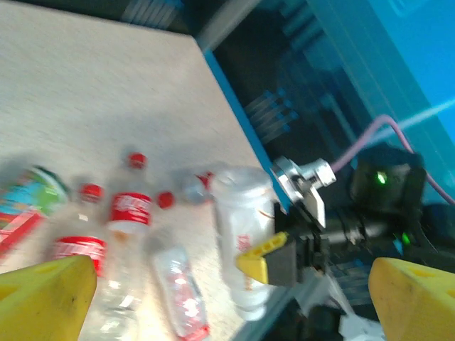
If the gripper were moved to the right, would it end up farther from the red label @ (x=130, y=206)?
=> Yes.
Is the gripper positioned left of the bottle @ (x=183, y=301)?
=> No.
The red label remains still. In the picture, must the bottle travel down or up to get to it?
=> Up.
